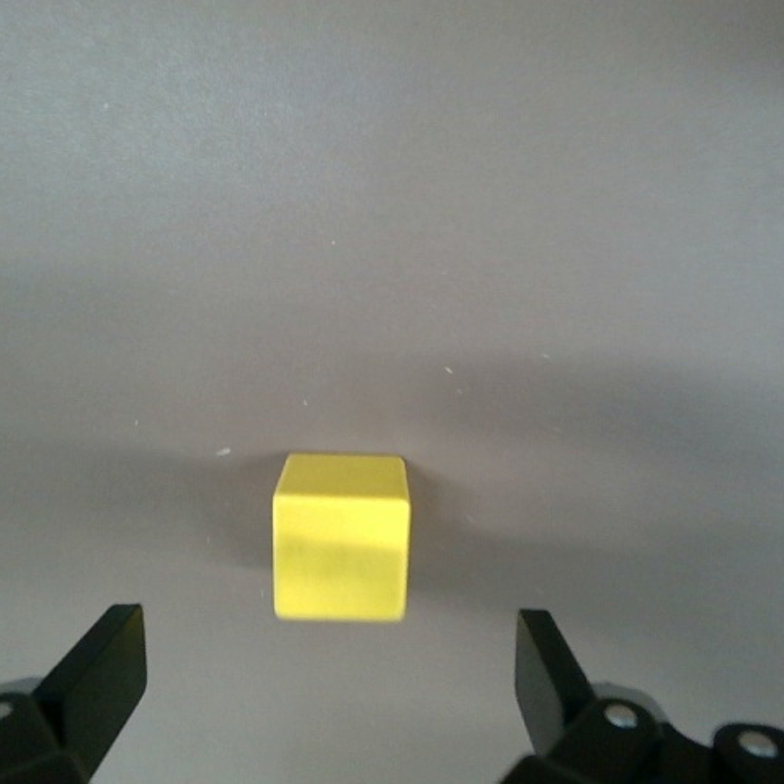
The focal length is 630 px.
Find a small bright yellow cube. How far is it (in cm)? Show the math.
Position in the image: (338, 505)
Endpoints: (341, 454), (341, 619)
Apparent size = 619 - 454 = 165 px
Actual size ≈ 6.4 cm
Distance from the camera = focal length × actual size / apparent size = 630 × 6.4 / 165 = 24.4 cm
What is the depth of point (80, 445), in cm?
27.3
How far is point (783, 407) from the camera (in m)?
0.256
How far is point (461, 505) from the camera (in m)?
0.271
